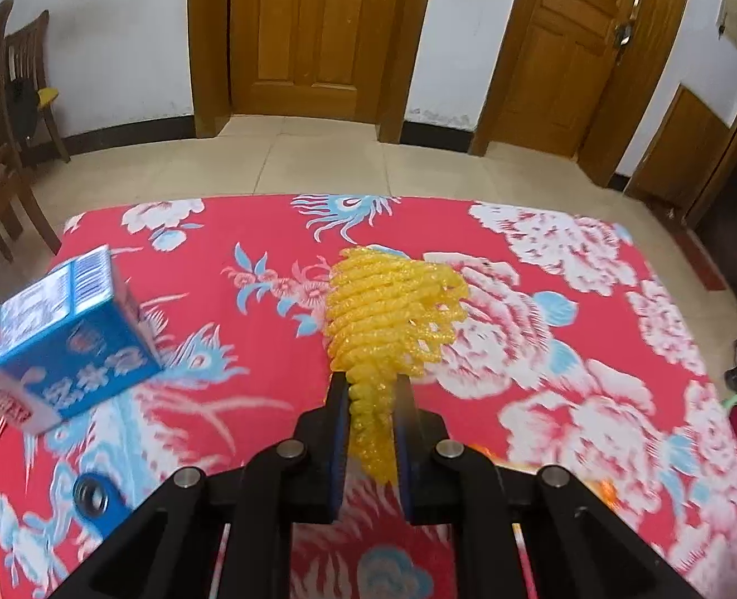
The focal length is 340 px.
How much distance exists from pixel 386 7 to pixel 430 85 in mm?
436

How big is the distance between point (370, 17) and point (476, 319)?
1.596m

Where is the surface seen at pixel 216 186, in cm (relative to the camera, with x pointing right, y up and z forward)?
(-58.5, 43.1, 117.4)

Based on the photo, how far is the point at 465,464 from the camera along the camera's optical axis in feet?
0.231

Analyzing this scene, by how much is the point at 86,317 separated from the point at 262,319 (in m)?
0.100

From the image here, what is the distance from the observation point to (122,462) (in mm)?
124

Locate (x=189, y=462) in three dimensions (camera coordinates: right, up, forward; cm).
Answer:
(-8.5, -7.7, 13.3)

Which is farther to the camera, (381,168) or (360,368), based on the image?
(381,168)

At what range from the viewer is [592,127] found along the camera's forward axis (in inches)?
63.77

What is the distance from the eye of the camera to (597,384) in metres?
0.184

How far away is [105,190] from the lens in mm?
1119

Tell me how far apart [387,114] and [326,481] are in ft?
5.259

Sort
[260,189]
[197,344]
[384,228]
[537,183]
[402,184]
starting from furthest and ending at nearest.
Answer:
1. [537,183]
2. [402,184]
3. [260,189]
4. [384,228]
5. [197,344]

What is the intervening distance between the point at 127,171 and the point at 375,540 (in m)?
1.697

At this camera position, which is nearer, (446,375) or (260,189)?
(446,375)

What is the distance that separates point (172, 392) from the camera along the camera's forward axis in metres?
0.152

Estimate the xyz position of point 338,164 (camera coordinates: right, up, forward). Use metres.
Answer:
(-0.125, 0.558, 1.339)

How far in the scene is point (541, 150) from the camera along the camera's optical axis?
1.801 meters

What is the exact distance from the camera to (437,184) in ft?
4.367

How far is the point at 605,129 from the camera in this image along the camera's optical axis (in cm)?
152.1

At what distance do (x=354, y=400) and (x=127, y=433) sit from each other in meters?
0.126

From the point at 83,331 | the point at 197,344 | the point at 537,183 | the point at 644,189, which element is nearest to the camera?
the point at 83,331
